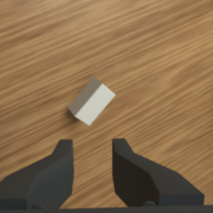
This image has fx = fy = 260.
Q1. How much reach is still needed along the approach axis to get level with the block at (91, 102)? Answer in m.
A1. 0.104

